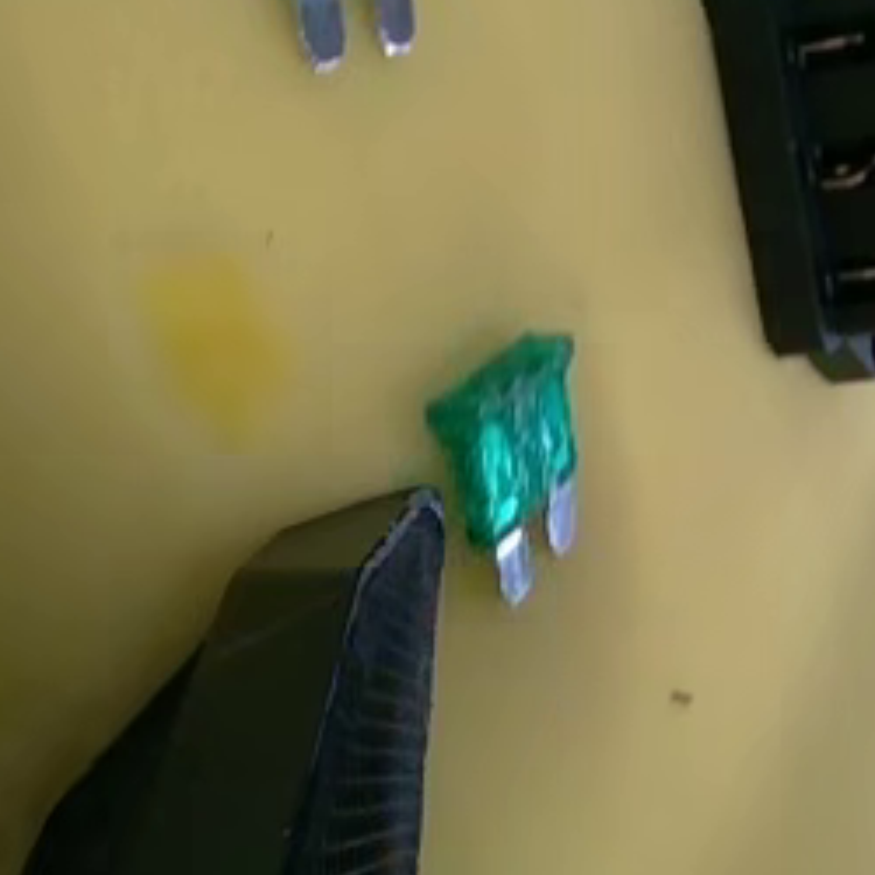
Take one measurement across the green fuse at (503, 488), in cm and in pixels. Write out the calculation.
Physical size ≈ 2.1 cm
Edges: (499, 352), (508, 604)
Size in pixels = sqrt((508 - 499)^2 + (604 - 352)^2) = 252 px
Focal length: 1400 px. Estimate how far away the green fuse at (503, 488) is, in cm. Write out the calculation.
Depth = focal length * physical size / size in pixels = 1400 * 2.1 / 252 = 11.7 cm
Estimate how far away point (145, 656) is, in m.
0.083
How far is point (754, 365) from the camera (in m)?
0.185
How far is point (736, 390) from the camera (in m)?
0.177
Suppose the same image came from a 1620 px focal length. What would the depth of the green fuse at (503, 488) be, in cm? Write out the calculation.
Depth = focal length * physical size / size in pixels = 1620 * 2.1 / 252 = 13.5 cm
